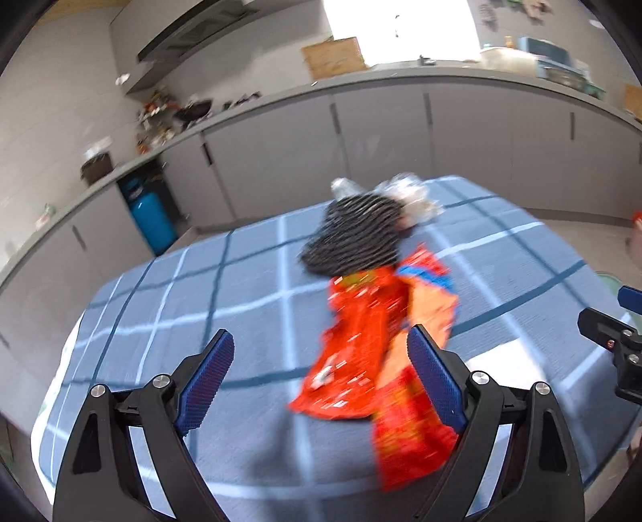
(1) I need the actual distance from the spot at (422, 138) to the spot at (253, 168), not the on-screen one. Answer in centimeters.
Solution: 92.8
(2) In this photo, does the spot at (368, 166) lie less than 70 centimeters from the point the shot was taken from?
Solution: No
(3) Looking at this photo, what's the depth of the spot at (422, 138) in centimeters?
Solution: 96.8
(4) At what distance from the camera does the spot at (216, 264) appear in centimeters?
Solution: 39.1
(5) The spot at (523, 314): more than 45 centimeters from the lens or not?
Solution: No
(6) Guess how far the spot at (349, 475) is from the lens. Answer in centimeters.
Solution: 12.6
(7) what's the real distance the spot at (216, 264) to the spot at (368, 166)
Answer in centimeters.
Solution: 98.9
